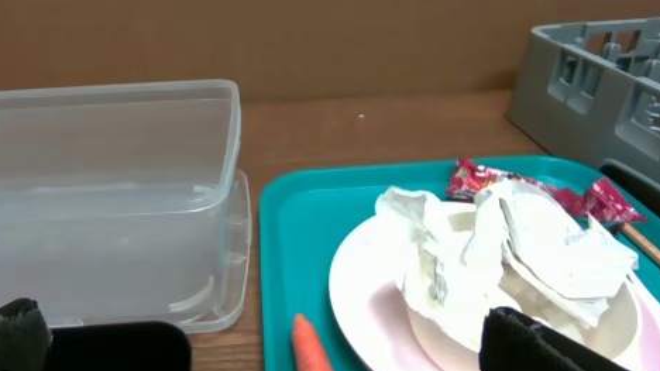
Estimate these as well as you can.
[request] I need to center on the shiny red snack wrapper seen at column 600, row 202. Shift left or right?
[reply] Right, that's it.
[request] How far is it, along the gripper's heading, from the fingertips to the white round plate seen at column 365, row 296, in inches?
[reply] The white round plate seen at column 365, row 296: 6.3 inches.
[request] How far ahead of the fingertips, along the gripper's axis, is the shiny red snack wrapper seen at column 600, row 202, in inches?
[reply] That'd be 8.7 inches.
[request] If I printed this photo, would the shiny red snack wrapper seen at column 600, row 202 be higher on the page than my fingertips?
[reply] Yes.
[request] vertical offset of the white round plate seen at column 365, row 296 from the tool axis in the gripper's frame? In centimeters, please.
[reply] Go 13.9 centimeters down.
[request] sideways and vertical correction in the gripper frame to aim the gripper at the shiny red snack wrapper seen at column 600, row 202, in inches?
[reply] Shift 9.8 inches right and 4.1 inches down.
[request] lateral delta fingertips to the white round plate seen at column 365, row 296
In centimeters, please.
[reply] Around 6.6 centimeters right.
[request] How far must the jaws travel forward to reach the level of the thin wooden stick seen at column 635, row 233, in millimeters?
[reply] About 212 millimeters.
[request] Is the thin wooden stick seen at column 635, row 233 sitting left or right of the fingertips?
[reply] Right for the thin wooden stick seen at column 635, row 233.
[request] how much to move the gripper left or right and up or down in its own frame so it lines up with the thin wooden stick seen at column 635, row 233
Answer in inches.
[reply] Go 10.9 inches right and 4.9 inches down.
